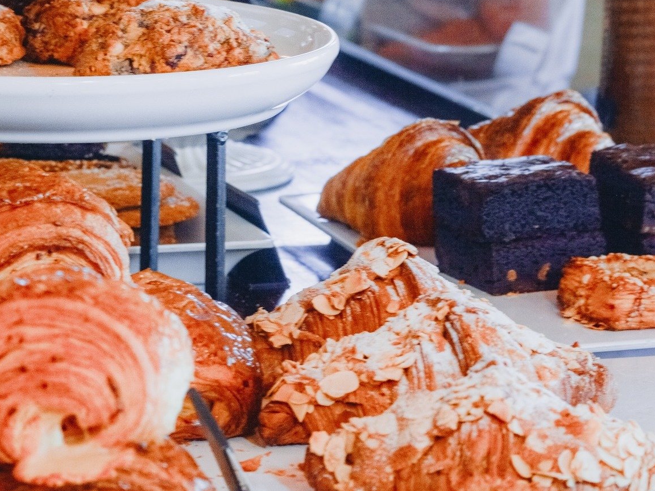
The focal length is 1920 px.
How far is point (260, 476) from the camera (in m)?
0.911
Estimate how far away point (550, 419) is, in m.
0.858
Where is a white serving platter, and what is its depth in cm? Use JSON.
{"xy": [168, 254], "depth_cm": 122.9}
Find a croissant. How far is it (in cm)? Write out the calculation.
Location: (419, 366)
Opposite edges: (268, 392), (590, 354)
Size in pixels = √((590 - 268)² + (392 - 354)²) = 324 px
Real size ≈ 15.5 cm
Depth = focal length × real size / size in pixels = 1920 × 15.5 / 324 = 91.9 cm
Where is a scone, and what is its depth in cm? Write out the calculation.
Location: (171, 41)
Opposite edges: (80, 50), (266, 37)
Size in pixels = √((266 - 80)² + (50 - 37)²) = 186 px
Real size ≈ 9.3 cm
Depth = focal length × real size / size in pixels = 1920 × 9.3 / 186 = 96.0 cm
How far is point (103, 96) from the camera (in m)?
0.888
